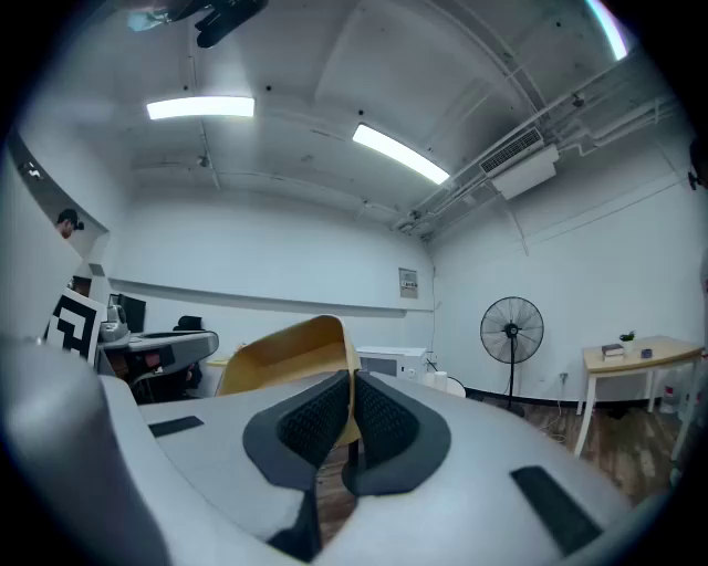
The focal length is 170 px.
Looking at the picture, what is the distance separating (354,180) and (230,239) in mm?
2038

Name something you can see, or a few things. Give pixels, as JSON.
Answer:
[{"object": "container", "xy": [290, 352]}]

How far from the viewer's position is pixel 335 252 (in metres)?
2.580

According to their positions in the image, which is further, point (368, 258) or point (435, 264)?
point (435, 264)

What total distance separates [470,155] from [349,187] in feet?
6.433

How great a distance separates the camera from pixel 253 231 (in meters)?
2.075

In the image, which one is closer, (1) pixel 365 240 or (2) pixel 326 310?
(2) pixel 326 310

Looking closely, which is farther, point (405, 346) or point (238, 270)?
point (405, 346)

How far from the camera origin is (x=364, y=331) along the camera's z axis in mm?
2654

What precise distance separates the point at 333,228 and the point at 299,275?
0.991m

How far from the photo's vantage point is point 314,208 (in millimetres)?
2579

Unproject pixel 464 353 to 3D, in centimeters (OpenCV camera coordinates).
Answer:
(196.2, 126.4, 257.9)

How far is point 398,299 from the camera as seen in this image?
116.59 inches

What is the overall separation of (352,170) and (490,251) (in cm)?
260.6

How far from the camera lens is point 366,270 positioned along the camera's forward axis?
9.093 feet

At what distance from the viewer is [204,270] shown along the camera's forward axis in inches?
66.71

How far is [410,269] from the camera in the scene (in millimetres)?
3255

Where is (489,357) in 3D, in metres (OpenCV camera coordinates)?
(2.165, 1.202, 2.139)
